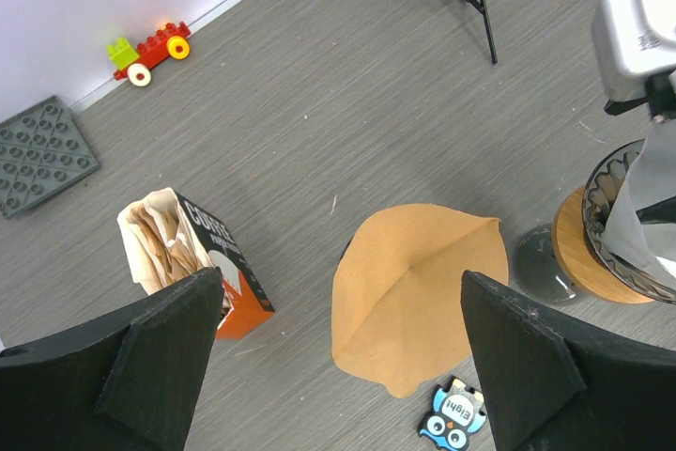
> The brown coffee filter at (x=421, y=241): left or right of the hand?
Right, judging by the image.
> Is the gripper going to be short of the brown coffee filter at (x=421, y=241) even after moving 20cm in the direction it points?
No
